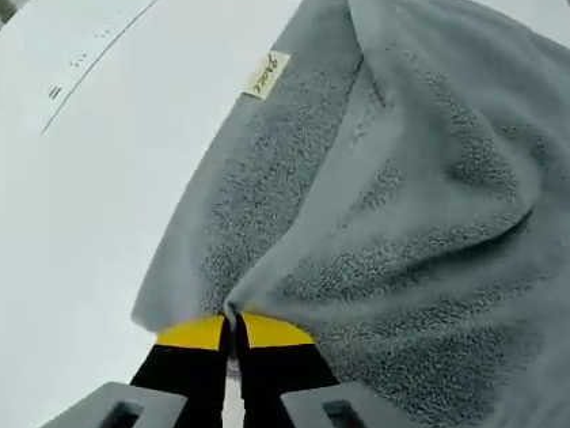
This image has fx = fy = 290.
30 centimetres — is the spot at (x=422, y=82) closer than that to the camera? Answer yes or no.
yes
how far apart the spot at (x=441, y=120) and the spot at (x=87, y=275)
Roughly is fine. Say it as you would aloud.
twenty-two centimetres
What's the z-distance of the spot at (x=441, y=120) from the camera? Roughly is fine. Say it as you would aloud.
thirteen centimetres
